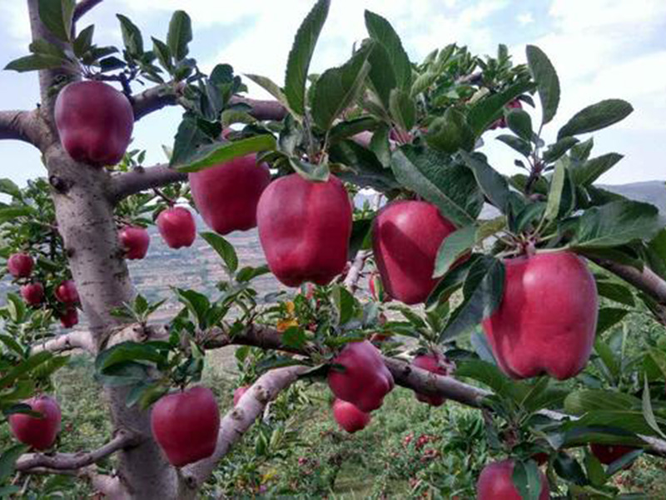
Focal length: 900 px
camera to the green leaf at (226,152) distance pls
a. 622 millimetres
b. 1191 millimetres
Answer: a.
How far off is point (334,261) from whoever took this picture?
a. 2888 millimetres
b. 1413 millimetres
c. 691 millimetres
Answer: c.
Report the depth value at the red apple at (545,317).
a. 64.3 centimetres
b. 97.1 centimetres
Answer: a.
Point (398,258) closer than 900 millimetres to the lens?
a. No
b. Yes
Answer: b.
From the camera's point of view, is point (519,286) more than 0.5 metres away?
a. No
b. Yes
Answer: b.
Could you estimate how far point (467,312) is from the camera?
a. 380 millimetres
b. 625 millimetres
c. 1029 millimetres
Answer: b.
